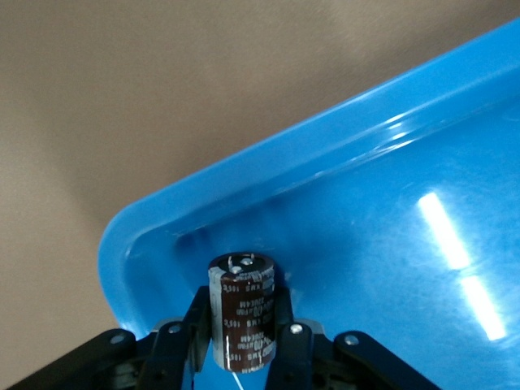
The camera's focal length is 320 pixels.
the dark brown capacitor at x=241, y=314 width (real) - 2.7 cm.
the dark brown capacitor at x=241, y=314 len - 5.2 cm.
